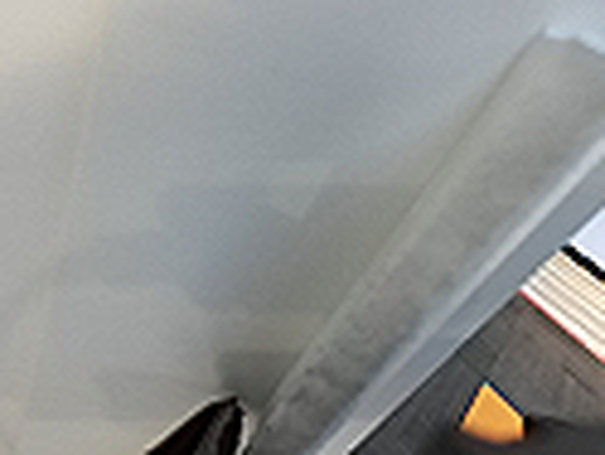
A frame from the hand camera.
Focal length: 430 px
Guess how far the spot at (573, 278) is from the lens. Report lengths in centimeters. In camera coordinates, the spot at (573, 278) has a depth of 337.8 centimeters.
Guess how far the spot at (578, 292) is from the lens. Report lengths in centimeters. In camera coordinates, the spot at (578, 292) has a depth of 318.5 centimeters.
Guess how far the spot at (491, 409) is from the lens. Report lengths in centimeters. In camera coordinates, the spot at (491, 409) has a depth of 169.7 centimeters.
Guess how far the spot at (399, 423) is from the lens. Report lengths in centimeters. In camera coordinates, the spot at (399, 423) has a depth of 143.5 centimeters.
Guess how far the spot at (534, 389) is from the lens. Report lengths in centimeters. In camera coordinates, the spot at (534, 389) has a depth of 194.7 centimeters.
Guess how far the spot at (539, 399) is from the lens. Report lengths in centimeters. In camera coordinates, the spot at (539, 399) has a depth of 190.8 centimeters.
